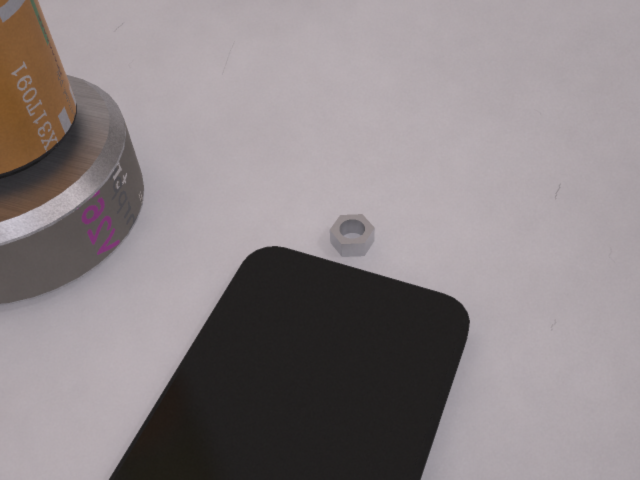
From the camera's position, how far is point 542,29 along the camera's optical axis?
31.6 centimetres

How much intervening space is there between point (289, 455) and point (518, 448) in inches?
2.39

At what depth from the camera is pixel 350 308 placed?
8.37 inches

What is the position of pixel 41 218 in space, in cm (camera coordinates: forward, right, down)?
(20.9, -8.1, -0.6)

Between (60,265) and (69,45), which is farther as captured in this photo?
(69,45)

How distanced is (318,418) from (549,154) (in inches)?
5.40

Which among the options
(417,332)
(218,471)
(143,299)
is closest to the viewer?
(218,471)

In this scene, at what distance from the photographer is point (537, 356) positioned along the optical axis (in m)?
0.208

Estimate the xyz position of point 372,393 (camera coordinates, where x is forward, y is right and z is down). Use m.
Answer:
(0.194, 0.014, 0.041)

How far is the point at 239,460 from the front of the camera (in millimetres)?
183

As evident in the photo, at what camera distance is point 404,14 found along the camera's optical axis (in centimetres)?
32.9

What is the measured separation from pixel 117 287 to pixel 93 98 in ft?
0.211

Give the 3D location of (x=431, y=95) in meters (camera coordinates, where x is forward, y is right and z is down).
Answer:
(0.290, 0.045, -0.058)

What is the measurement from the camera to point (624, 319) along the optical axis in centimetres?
21.5

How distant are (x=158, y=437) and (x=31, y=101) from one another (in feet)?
0.331

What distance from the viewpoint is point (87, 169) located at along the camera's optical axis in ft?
0.716

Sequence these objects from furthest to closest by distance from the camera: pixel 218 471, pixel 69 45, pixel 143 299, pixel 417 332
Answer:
1. pixel 69 45
2. pixel 143 299
3. pixel 417 332
4. pixel 218 471

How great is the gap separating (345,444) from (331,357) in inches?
1.03

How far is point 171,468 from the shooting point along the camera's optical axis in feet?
0.599

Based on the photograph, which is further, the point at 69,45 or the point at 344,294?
the point at 69,45

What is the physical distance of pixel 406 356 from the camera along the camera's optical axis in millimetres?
201

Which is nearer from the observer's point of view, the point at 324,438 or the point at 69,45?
the point at 324,438
